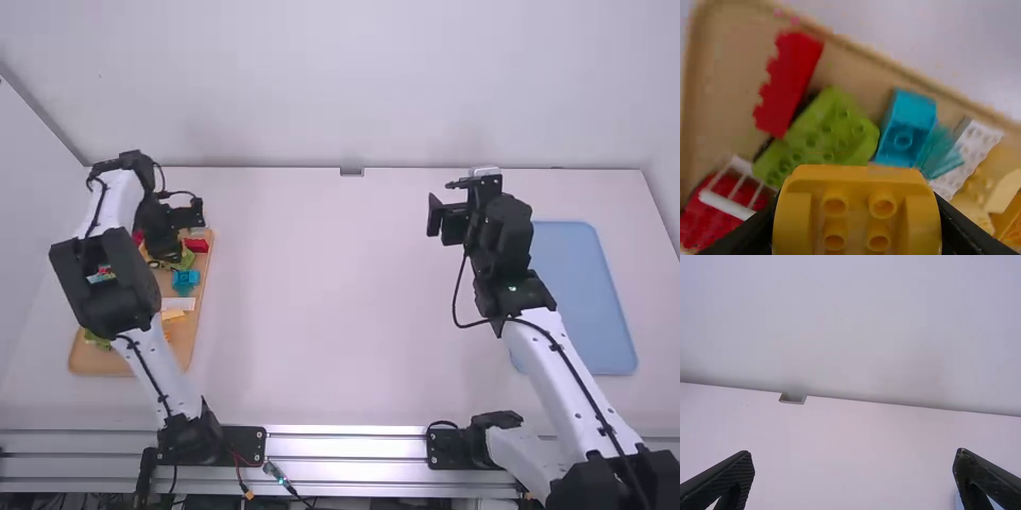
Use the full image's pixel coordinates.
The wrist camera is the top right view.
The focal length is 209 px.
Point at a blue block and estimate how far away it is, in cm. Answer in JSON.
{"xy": [906, 128], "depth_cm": 14.4}
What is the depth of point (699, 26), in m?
0.126
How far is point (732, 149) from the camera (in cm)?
17.3
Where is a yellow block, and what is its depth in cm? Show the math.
Position in the image: (858, 204)
Edge pixels: (776, 209), (937, 209)
Span in the image = 937 − 776 = 161 px
Physical span ≈ 5.3 cm
Depth = focal length × physical span ÷ span in the image = 209 × 5.3 ÷ 161 = 6.9 cm
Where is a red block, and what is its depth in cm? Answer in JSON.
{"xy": [789, 80], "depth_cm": 11.7}
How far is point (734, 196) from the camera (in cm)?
15.6
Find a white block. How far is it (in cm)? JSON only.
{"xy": [970, 154], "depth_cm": 17.3}
